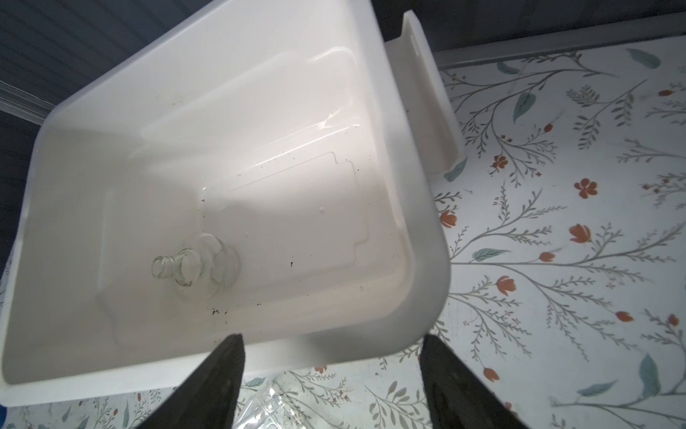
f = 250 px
Input: Let me know the depth of the point at <470, 374>. Round it.
Output: 3 in.
Input: Let me know the depth of the point at <307, 363>. Round it.
Output: 4 in.
Input: Let me know the depth of the point at <509, 334>. Round it.
Output: 9 in.
Input: Let me know the depth of the point at <387, 74>. Round it.
Output: 5 in.
Input: Let me know the depth of the point at <412, 333>. Round it.
Output: 4 in.
Input: Let me know the depth of the point at <288, 20>. Round it.
Output: 7 in.
Input: How far off is the point at <387, 74> from the point at <470, 304>? Round it.
Output: 8 in.
